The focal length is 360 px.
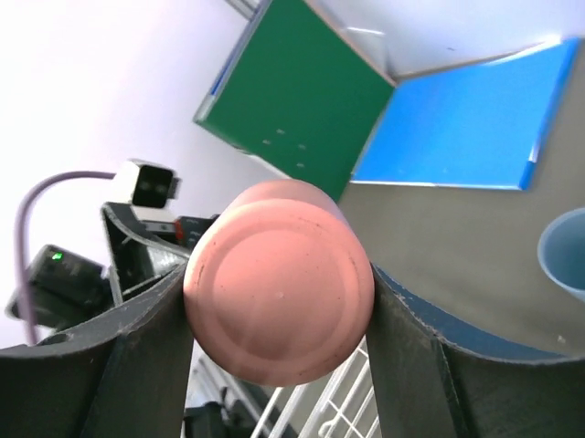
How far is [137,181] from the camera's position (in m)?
0.328

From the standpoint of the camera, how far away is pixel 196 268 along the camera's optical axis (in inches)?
4.39

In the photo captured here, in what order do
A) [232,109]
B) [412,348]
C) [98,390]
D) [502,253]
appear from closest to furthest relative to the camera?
[98,390], [412,348], [502,253], [232,109]

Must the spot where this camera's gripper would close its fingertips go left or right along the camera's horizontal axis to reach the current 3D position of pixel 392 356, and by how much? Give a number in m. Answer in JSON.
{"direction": "right", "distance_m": 0.032}

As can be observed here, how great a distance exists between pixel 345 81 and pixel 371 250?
0.336 meters

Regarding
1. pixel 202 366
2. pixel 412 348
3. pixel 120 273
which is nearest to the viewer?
pixel 412 348

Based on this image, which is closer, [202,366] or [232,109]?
[232,109]

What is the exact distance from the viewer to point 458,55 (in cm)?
63.3

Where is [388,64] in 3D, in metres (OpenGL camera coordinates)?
(0.200, 0.330, -0.743)

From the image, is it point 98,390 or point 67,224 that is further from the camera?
point 67,224

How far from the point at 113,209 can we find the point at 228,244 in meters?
0.203

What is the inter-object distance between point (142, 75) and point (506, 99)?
65.2cm

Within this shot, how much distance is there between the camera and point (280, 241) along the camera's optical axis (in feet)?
0.364

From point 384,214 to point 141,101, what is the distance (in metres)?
0.525

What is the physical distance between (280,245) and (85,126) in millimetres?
712

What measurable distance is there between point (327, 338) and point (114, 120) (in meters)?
0.724

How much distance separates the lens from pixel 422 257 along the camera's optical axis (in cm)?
53.6

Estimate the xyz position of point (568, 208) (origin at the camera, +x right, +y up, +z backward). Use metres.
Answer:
(0.323, 0.016, -0.415)

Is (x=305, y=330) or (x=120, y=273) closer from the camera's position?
(x=305, y=330)

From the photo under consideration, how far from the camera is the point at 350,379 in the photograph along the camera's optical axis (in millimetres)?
540

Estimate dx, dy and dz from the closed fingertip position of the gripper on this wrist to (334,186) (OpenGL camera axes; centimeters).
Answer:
(8.9, 9.2, -58.3)

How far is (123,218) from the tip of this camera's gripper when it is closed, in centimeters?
17.7

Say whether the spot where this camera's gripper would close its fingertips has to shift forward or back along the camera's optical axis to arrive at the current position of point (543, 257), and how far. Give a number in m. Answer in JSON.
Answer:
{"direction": "forward", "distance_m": 0.168}

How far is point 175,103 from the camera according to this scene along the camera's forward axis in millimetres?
747

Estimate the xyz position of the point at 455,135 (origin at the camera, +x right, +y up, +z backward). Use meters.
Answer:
(0.261, 0.139, -0.570)

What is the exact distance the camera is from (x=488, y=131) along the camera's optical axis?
1.725ft

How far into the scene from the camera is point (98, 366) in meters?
0.062
